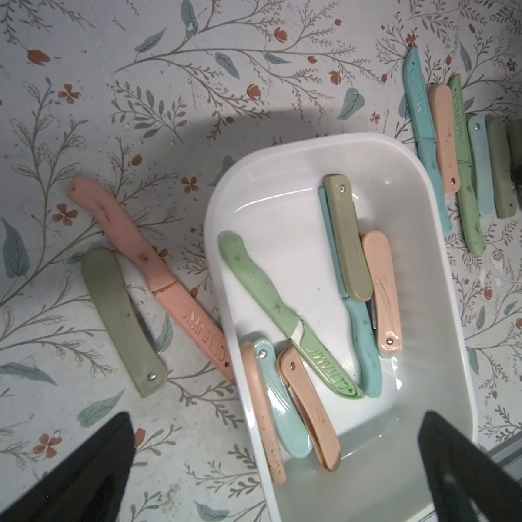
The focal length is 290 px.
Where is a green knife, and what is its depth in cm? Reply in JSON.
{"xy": [468, 202], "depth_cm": 29.2}
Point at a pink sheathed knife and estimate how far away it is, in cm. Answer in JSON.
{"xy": [91, 196], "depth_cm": 18.8}
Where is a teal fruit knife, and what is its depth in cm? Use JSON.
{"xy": [360, 321], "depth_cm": 24.6}
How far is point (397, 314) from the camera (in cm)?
24.7
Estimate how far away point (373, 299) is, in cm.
24.7
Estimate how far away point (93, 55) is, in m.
0.200
